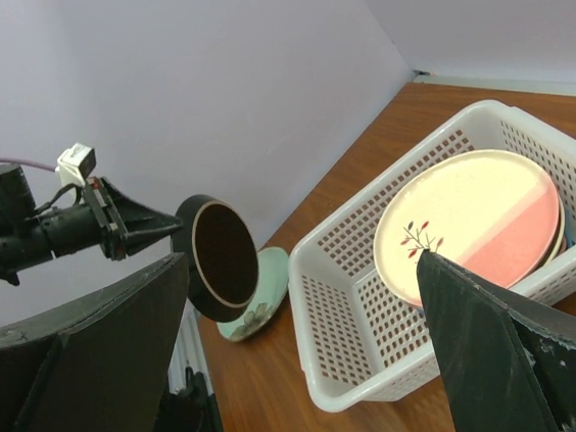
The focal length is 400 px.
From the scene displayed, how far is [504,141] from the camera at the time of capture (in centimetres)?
47.7

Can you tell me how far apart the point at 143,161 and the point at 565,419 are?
2.631 ft

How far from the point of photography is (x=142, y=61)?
0.73m

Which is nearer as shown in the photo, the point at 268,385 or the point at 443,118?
the point at 268,385

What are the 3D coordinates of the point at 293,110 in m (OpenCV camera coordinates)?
(0.012, -0.221, 0.843)

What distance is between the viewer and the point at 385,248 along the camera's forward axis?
1.630ft

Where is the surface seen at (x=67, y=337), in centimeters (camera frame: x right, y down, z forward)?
(-4.1, 2.3, 7.6)

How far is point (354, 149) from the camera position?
85.4 centimetres

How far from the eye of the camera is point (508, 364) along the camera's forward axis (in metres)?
0.08

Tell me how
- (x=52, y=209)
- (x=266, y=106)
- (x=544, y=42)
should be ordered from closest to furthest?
1. (x=52, y=209)
2. (x=544, y=42)
3. (x=266, y=106)

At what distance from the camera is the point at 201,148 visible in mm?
811

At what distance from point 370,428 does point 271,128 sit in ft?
1.93

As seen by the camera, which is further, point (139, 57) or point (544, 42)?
point (139, 57)

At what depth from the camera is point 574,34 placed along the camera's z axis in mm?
493

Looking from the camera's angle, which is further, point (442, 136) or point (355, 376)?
point (442, 136)

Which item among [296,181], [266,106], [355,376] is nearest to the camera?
[355,376]

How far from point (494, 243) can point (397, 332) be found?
176 millimetres

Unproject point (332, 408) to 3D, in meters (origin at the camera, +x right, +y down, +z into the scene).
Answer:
(0.042, 0.182, 0.380)

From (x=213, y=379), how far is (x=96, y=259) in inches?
13.35

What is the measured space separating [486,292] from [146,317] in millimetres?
90

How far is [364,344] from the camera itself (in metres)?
0.51

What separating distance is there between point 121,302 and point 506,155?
458 millimetres

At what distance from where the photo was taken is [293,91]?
0.83m
